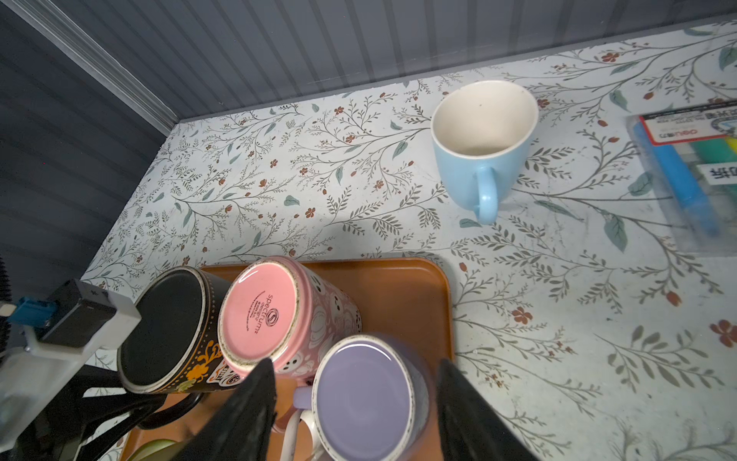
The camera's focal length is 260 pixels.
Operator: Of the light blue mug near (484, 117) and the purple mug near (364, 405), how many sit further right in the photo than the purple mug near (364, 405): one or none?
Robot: one
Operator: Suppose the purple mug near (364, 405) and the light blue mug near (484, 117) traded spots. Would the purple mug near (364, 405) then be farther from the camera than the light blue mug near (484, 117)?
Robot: yes
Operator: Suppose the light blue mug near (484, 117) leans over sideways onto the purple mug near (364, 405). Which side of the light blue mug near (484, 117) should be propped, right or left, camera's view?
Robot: left
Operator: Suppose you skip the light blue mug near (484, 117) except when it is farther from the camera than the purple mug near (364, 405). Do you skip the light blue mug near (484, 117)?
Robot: no
